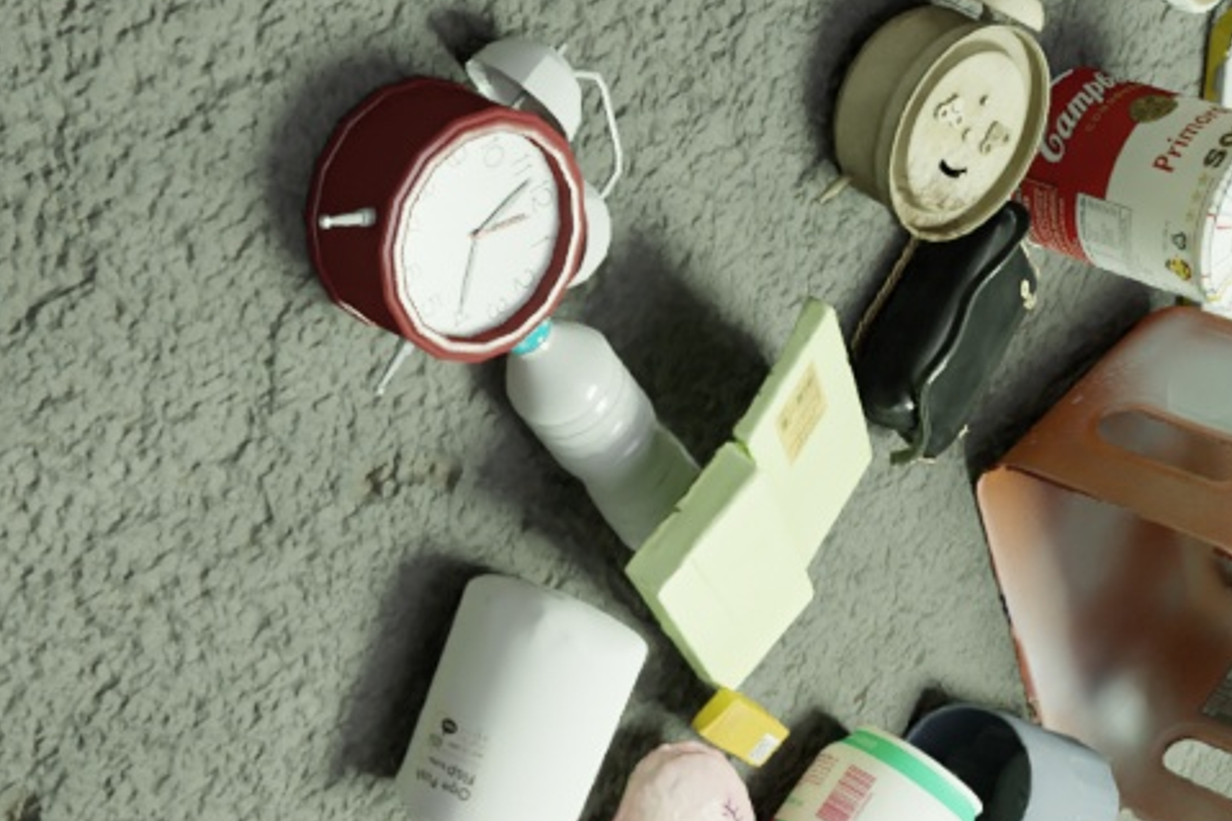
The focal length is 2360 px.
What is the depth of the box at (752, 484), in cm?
99.2
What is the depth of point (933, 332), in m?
1.04
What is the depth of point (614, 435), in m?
0.91
